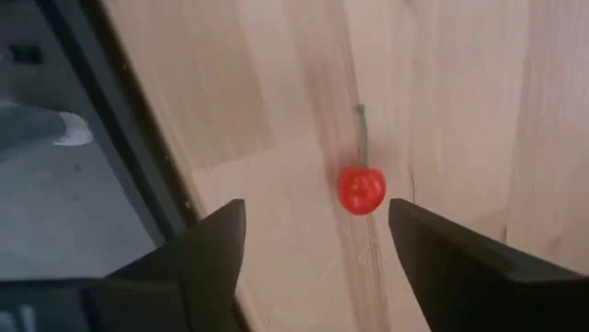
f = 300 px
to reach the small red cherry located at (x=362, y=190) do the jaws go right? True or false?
true
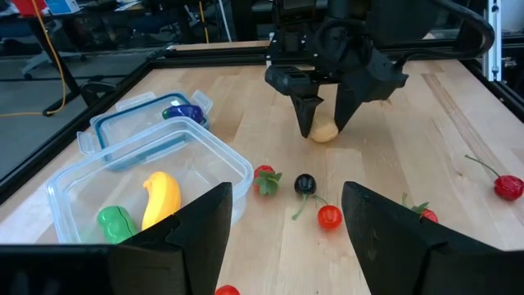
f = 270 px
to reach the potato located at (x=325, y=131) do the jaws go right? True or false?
true
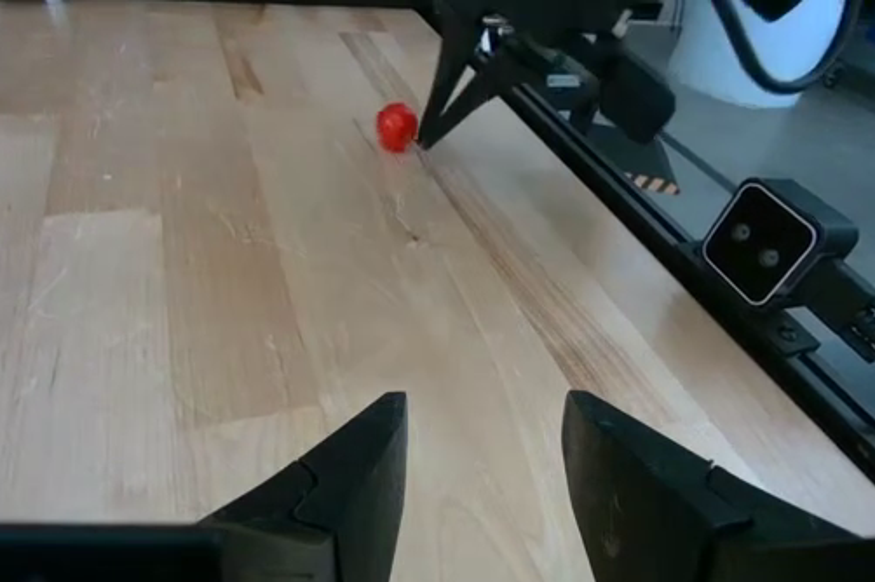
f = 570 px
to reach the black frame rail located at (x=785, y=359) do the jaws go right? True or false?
true
